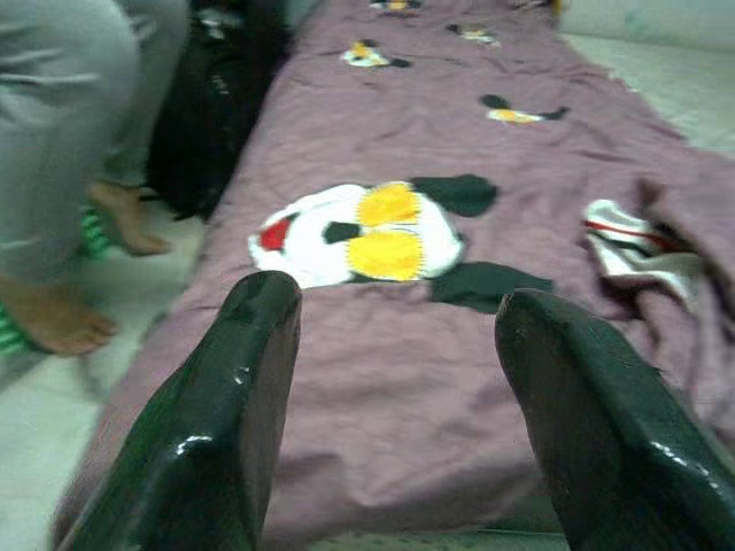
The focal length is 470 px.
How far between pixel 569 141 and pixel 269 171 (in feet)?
1.38

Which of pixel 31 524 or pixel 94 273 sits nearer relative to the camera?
pixel 31 524

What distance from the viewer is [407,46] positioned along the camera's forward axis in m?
0.97

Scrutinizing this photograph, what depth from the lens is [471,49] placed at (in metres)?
0.99

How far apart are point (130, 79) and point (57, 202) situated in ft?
0.65

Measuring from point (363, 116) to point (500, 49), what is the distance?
0.53 meters

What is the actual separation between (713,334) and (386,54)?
32.12 inches

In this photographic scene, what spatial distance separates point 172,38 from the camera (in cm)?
78.5

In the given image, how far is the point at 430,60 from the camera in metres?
0.92

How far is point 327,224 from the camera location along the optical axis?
17.24 inches

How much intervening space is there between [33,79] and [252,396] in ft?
2.16

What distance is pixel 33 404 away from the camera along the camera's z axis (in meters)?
0.79

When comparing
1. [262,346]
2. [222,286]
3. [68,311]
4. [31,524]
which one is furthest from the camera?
[68,311]

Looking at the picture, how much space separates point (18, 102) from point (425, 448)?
61.9 centimetres

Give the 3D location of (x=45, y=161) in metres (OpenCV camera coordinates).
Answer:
(-0.411, -0.142, 0.592)

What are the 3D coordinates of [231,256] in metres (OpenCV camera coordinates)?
(-0.119, -0.015, 0.401)

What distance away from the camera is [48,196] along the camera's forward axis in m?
0.63

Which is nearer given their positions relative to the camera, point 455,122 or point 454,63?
point 455,122

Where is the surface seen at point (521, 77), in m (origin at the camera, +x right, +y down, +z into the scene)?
(0.290, -0.376, 0.893)

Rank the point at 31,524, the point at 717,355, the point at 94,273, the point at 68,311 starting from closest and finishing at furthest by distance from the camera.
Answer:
the point at 717,355, the point at 31,524, the point at 68,311, the point at 94,273

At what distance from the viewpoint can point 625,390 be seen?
0.203 ft

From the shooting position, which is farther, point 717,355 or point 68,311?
point 68,311

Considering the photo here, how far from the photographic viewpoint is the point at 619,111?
2.616ft
